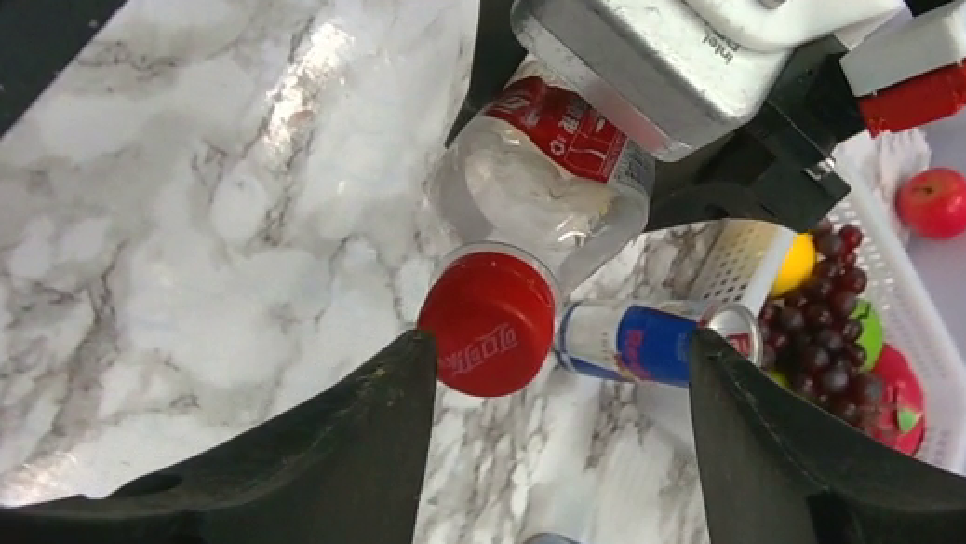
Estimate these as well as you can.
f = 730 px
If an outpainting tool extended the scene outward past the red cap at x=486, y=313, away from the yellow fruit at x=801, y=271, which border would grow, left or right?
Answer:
left
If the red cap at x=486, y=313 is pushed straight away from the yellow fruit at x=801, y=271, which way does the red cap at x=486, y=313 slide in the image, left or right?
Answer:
left
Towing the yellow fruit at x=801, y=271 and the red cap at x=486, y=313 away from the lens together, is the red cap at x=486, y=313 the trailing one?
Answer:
yes
